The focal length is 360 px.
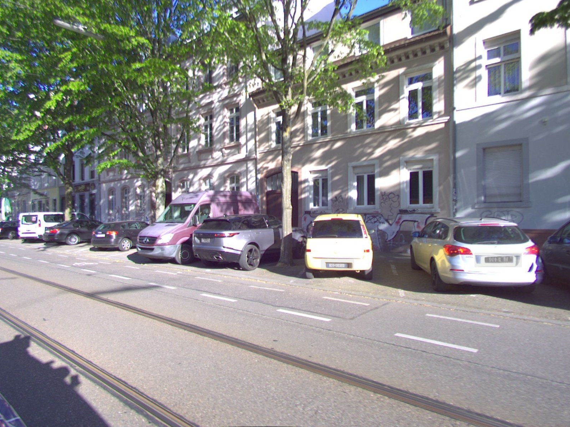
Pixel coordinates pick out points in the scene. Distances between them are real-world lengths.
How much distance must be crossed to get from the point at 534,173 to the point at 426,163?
10.6ft

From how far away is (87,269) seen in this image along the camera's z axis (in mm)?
10563

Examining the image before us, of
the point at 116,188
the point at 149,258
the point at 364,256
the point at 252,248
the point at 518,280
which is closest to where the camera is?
the point at 518,280

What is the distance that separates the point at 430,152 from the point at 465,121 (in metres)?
1.43

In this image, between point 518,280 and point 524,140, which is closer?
point 518,280

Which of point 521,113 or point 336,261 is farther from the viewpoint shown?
point 521,113

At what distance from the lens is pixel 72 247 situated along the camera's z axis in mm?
19654

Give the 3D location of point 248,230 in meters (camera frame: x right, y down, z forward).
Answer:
(-1.11, 0.49, 10.51)

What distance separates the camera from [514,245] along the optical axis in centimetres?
644

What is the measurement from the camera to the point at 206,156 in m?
20.6

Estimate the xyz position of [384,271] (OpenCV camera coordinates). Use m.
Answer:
(2.64, 1.51, 9.64)

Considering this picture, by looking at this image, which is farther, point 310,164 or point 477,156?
point 310,164

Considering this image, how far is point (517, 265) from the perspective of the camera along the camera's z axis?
259 inches

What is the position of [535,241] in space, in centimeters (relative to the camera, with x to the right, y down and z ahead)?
(439, 48, 651)

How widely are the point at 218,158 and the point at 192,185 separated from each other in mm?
2782

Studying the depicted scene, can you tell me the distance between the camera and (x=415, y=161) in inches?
532

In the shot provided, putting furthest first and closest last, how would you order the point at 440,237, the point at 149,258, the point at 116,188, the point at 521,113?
the point at 116,188 > the point at 149,258 > the point at 521,113 > the point at 440,237

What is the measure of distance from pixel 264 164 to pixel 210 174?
4.15 meters

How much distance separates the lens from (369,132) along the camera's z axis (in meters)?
14.4

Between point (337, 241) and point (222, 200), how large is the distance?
20.4 ft

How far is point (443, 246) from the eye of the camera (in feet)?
23.7

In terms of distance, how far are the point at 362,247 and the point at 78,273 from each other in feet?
25.5

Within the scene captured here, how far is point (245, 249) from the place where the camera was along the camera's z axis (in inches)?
407
